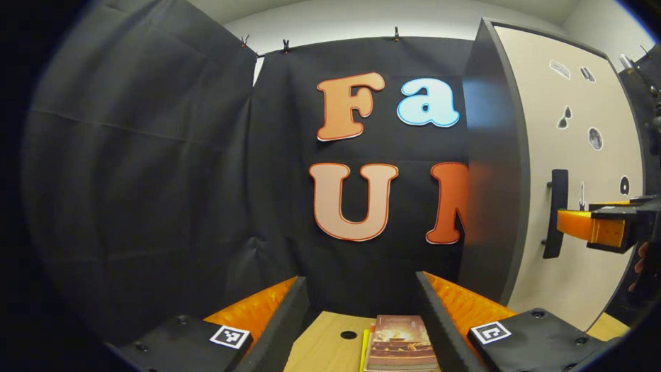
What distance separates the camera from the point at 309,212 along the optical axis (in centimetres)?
91.1

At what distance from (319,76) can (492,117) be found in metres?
0.787

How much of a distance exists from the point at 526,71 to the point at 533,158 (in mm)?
178

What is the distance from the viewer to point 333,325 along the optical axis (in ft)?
2.334

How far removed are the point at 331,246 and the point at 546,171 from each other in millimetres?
785

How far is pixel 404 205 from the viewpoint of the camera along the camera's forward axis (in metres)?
0.765

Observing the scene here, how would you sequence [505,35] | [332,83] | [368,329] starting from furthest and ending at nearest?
[332,83] → [368,329] → [505,35]

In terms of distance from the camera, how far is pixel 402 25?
2.916ft

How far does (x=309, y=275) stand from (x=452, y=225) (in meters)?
0.634

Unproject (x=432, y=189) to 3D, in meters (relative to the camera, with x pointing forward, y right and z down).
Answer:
(0.729, 0.353, 0.017)

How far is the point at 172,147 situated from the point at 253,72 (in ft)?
1.980

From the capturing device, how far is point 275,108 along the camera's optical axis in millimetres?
923

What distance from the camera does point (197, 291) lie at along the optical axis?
2.005 ft

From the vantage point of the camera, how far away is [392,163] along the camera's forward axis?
0.788 metres

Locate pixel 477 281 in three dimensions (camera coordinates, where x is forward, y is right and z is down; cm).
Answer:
(40.3, 33.1, 26.2)

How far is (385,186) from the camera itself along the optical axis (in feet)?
2.603

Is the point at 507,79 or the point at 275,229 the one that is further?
the point at 275,229

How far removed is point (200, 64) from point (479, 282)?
1.131 m

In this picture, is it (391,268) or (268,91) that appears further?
(268,91)

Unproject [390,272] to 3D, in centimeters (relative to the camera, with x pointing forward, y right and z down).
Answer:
(78.3, 21.7, 37.7)

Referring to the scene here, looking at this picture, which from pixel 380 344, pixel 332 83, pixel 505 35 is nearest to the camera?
pixel 505 35

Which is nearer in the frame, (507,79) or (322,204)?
(507,79)

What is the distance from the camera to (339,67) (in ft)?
2.937
